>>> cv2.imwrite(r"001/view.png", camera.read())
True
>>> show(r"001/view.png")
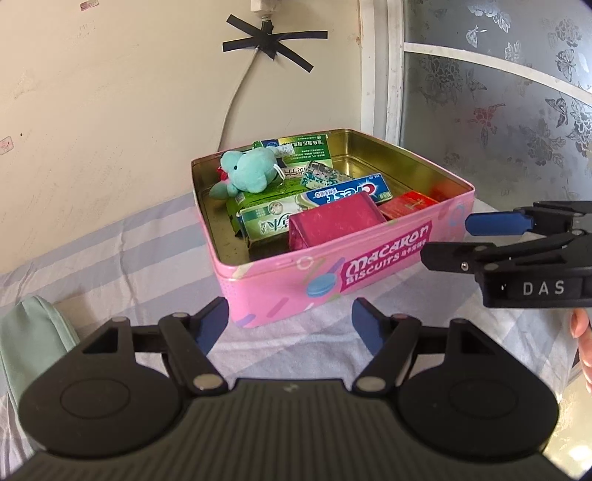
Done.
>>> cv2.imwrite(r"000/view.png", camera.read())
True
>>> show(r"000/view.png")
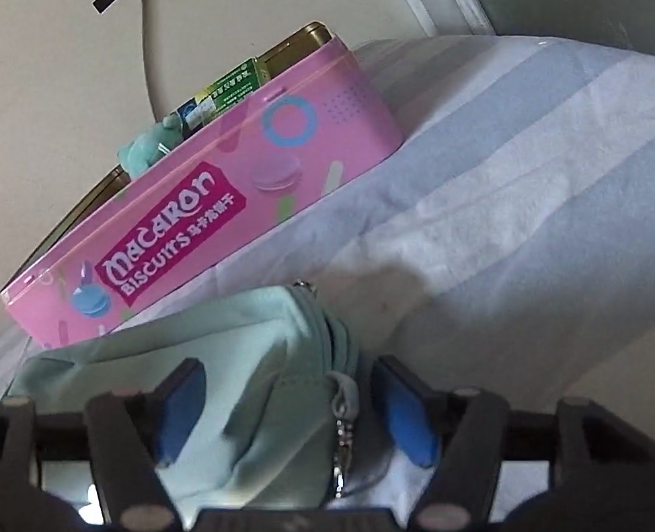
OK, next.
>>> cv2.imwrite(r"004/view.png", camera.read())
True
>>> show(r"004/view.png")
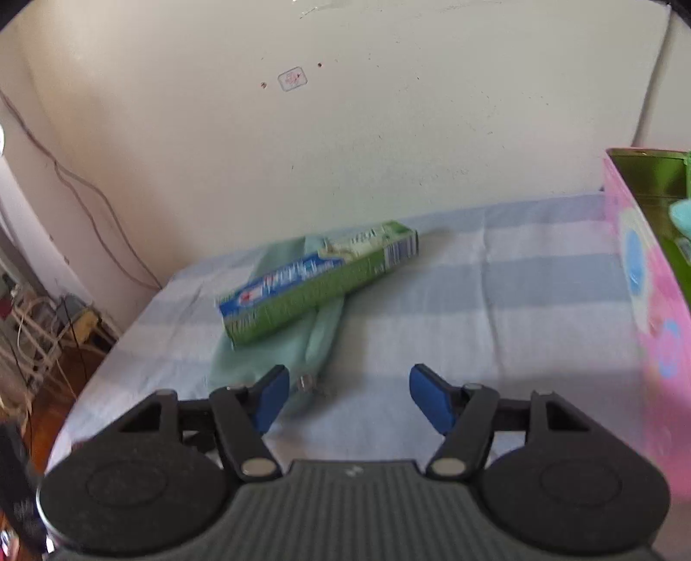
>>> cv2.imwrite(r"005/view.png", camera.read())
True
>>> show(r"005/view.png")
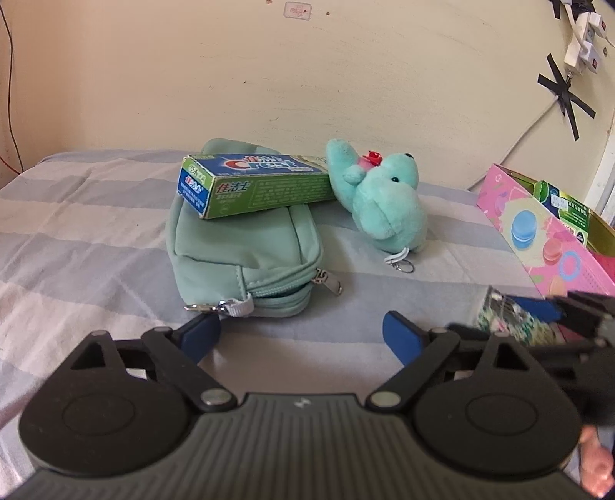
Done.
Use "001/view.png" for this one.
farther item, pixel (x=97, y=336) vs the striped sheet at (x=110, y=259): the striped sheet at (x=110, y=259)
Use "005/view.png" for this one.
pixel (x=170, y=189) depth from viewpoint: 27.3cm
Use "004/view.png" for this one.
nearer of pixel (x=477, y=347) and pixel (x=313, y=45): pixel (x=477, y=347)
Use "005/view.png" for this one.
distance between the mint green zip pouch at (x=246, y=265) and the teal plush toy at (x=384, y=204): 11.0cm
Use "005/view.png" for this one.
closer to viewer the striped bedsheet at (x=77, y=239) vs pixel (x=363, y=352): pixel (x=363, y=352)
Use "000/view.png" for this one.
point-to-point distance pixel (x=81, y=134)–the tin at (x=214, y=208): 41.6cm
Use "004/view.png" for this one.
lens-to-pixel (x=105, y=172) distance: 49.0cm
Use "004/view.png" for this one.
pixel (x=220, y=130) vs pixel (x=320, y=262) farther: pixel (x=220, y=130)
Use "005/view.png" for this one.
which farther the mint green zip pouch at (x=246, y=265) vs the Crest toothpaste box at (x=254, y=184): the Crest toothpaste box
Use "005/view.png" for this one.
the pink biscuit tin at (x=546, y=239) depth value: 21.7cm
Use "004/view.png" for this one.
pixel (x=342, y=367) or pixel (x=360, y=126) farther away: pixel (x=360, y=126)
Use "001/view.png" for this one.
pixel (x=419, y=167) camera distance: 36.2cm
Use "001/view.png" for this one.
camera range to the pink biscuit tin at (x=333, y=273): 23.0cm
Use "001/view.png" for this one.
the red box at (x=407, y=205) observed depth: 33.1cm
